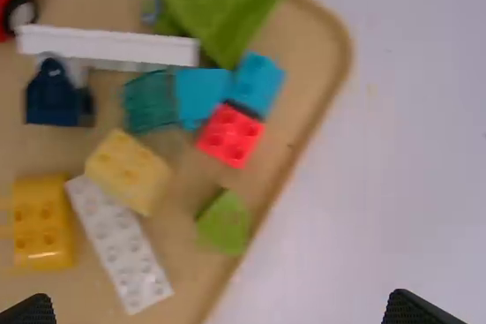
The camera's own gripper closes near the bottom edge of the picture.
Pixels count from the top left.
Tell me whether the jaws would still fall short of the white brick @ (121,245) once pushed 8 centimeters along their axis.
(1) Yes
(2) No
(1) Yes

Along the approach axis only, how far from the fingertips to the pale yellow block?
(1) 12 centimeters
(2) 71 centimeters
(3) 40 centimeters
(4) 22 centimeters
(1) 12 centimeters

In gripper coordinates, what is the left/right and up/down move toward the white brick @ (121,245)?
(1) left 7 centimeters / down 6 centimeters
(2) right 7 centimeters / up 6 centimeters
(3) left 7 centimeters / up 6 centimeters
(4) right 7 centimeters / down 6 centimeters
(1) left 7 centimeters / down 6 centimeters

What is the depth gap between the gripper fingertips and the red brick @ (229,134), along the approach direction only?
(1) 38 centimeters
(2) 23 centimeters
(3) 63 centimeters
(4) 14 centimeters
(4) 14 centimeters

